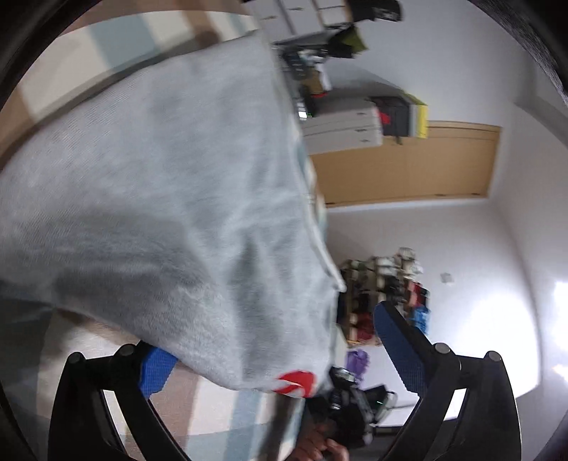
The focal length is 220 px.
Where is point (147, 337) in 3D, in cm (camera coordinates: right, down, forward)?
(-6.3, 4.6, 7.7)

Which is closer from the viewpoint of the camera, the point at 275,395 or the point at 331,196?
the point at 275,395

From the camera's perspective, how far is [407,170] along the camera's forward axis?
157.6 centimetres

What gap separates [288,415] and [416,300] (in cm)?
125.0

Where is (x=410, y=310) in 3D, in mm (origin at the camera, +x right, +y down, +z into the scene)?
(828, 458, 1161)

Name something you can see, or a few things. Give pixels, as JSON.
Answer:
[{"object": "grey sweatshirt", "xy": [170, 199]}]

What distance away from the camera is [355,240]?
6.052 ft

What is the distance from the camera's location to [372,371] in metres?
1.187

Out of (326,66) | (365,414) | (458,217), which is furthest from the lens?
(458,217)

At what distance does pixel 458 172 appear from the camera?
1.370 m

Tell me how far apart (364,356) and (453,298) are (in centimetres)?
84.5

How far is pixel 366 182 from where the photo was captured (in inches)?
71.35

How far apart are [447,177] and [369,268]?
3.774ft

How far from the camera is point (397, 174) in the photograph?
5.382ft

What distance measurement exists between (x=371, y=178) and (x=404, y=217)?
1.577ft

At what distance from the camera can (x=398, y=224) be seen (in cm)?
175.2

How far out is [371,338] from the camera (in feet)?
3.971

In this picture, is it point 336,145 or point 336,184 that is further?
point 336,184
